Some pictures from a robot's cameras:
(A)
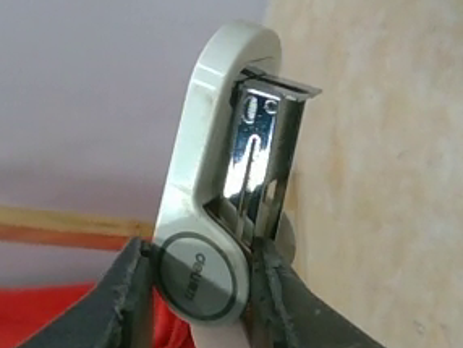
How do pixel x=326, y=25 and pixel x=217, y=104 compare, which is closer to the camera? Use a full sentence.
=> Measured from the camera, the closer of pixel x=326, y=25 and pixel x=217, y=104 is pixel x=217, y=104.
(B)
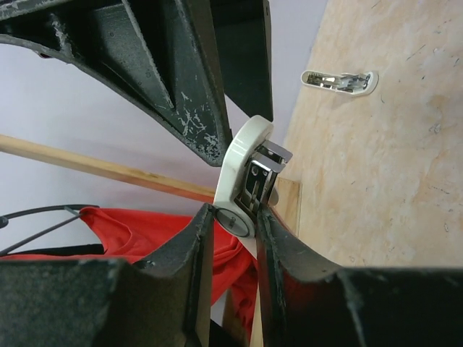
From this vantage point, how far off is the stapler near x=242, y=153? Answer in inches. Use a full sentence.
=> Judging by eye, the stapler near x=242, y=153 is 4.7in from the camera.
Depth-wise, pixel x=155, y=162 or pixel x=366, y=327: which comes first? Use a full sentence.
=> Weighing pixel x=155, y=162 against pixel x=366, y=327 for camera distance, the nearer is pixel x=366, y=327.
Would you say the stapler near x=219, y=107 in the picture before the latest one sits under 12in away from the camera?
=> yes
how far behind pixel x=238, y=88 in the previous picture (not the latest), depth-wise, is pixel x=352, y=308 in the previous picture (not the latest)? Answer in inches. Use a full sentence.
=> The additional distance from the camera to pixel x=352, y=308 in the previous picture (not the latest), beyond pixel x=238, y=88 in the previous picture (not the latest), is 9.8in.
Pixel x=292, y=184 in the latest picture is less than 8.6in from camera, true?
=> no
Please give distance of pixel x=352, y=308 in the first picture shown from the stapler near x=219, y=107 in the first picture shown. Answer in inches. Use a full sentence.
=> The 3D distance between pixel x=352, y=308 in the first picture shown and the stapler near x=219, y=107 in the first picture shown comes to 11.0in.
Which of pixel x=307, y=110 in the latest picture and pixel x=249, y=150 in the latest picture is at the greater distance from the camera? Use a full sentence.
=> Seen from the camera, of pixel x=307, y=110 in the latest picture and pixel x=249, y=150 in the latest picture the further one is pixel x=307, y=110 in the latest picture.
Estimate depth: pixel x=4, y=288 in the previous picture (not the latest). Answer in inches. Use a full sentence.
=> The depth of pixel x=4, y=288 in the previous picture (not the latest) is 22.9in.
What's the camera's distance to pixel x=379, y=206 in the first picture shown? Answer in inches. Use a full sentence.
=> Pixel x=379, y=206 in the first picture shown appears at a camera distance of 14.1in.
